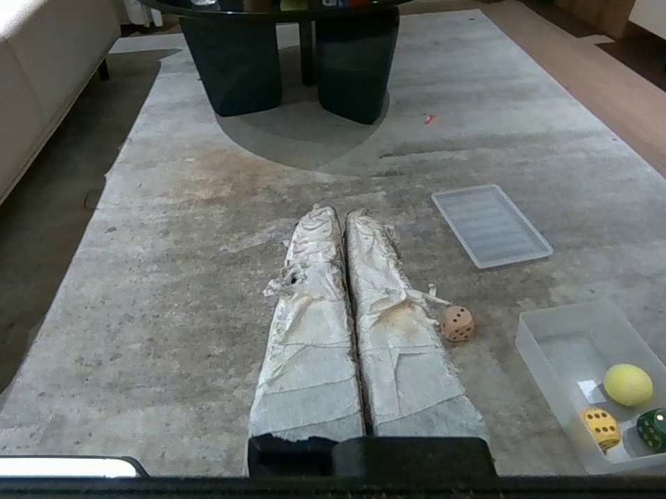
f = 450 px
**Question:** How far off is the yellow die at (601,428) from pixel (624,380)? Report lengths in meters.
**Answer:** 0.104 m

**Question:** Can you tell me whether pixel (588,244) or the dark green die at (664,428) is closer to the camera?
**Answer:** the dark green die at (664,428)

**Question:** Tell me how far it is between pixel (430,76) and pixel (263,80). Report lengths in meters.
**Answer:** 0.664 m

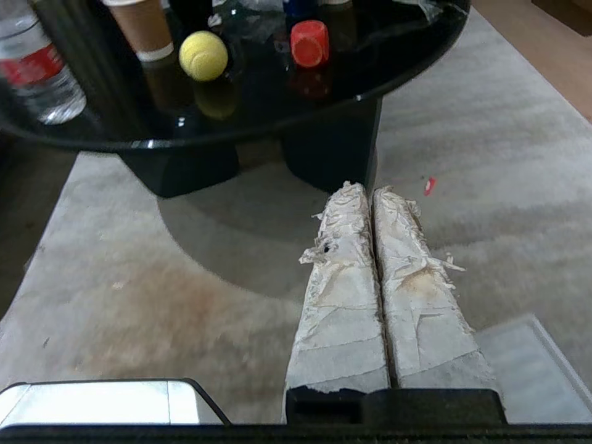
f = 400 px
**Question:** How far off is the yellow-green tennis ball at (203,56) from the red die at (309,43)? Report lengths in meters.
**Answer:** 0.149 m

**Question:** Can you tell me whether the flat whitish panel at (530,364) or the yellow-green tennis ball at (203,56) is closer to the camera?
**Answer:** the yellow-green tennis ball

**Question:** Tell me how far it is between the flat whitish panel at (530,364) and pixel (230,23). Report lengths in meters.
**Answer:** 0.823 m

